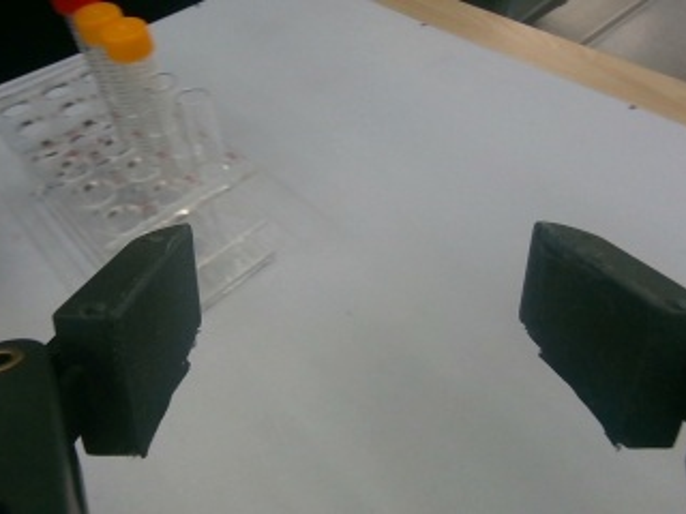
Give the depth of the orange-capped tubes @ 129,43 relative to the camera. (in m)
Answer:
0.196 m
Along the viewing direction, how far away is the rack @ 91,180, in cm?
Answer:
21.8 cm
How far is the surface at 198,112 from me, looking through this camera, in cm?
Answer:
19.7 cm
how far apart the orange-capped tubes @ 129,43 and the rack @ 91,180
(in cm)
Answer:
6.6 cm
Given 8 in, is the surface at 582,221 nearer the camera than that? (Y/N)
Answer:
N
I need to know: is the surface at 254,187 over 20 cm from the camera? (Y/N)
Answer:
Y
